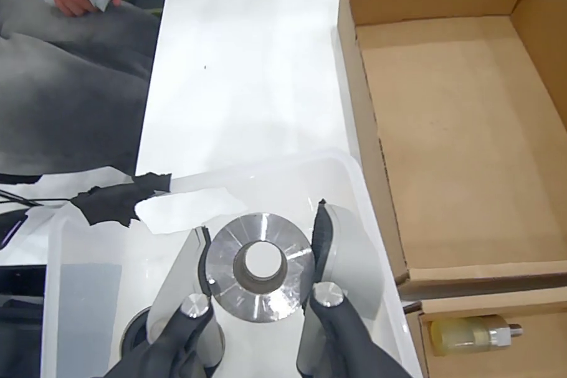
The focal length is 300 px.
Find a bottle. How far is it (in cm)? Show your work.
Location: (477, 333)
Edge pixels: (431, 338), (522, 330)
Size in pixels = sqrt((522 - 431)^2 + (338 - 330)^2) = 91 px
Physical size: about 6.4 cm
Distance from the camera = focal length * physical size / size in pixels = 300 * 6.4 / 91 = 21.1 cm
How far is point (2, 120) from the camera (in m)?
0.439
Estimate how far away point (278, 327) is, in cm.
24.3
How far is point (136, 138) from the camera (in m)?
0.523
